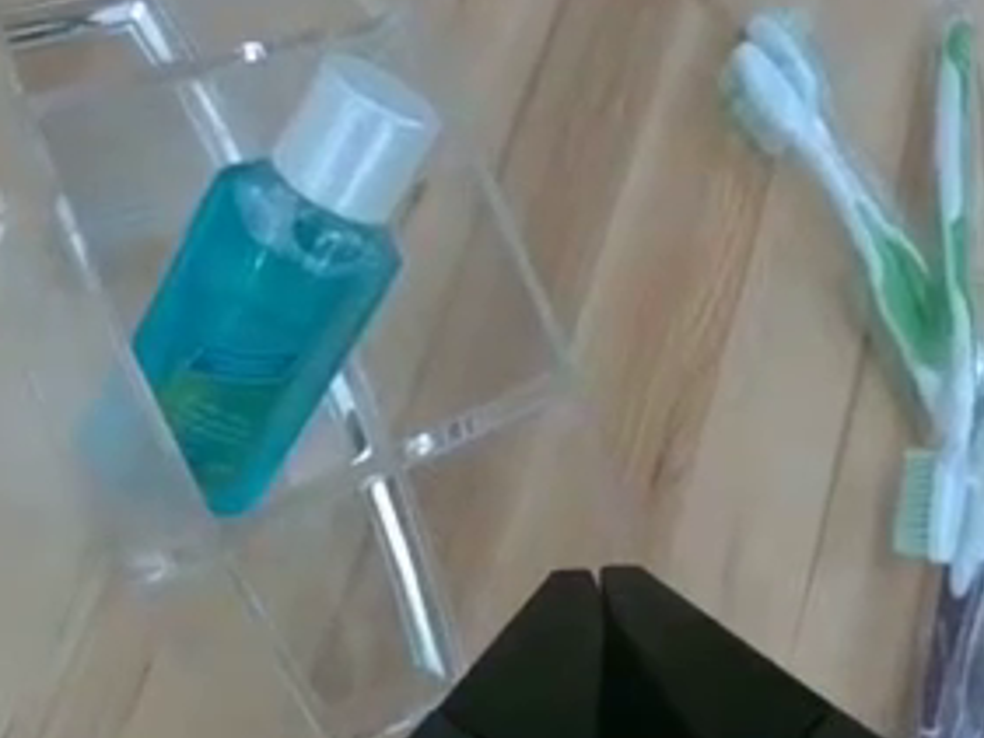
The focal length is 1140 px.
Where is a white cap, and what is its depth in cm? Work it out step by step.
Location: (358, 138)
Edge pixels: (323, 206), (389, 74)
Apparent size = √((389 − 323)² + (206 − 74)²) = 148 px
True size ≈ 2.4 cm
Depth = focal length × true size / apparent size = 1140 × 2.4 / 148 = 18.5 cm
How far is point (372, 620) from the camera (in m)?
0.25
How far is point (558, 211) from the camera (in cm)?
29.4
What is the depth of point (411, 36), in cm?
28.4
